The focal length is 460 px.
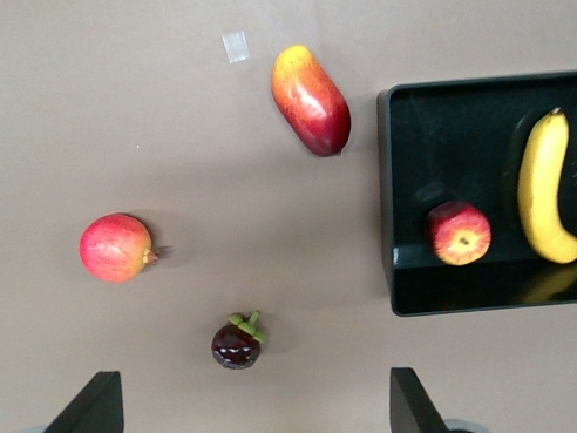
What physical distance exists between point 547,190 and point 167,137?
0.437 metres

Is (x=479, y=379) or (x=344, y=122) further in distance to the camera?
(x=479, y=379)

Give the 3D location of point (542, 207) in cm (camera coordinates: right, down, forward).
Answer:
(28.9, -1.1, 51.5)

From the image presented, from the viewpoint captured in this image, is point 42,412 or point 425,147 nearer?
point 425,147

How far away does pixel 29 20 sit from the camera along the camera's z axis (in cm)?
48.9

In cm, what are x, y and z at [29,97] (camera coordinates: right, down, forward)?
(-29.6, -13.6, 51.4)

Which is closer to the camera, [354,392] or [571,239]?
[571,239]

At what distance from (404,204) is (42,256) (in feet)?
1.499

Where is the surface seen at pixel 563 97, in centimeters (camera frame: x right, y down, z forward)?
(31.3, -13.5, 51.2)

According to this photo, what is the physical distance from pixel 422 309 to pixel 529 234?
16.7cm

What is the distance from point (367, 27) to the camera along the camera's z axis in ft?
1.608

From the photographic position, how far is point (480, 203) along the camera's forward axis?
0.552 m

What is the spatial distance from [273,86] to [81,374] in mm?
473

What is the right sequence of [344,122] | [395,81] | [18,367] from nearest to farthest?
[344,122], [395,81], [18,367]

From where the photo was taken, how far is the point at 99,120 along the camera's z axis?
20.51 inches

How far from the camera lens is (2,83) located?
0.509 meters

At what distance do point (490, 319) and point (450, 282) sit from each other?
0.373 feet

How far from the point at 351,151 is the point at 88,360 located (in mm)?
451

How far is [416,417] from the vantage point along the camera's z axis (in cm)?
11.9

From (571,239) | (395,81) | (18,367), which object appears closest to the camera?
(395,81)

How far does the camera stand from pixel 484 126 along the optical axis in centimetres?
52.2

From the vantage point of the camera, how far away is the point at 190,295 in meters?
0.589

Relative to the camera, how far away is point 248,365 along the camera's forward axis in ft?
1.854
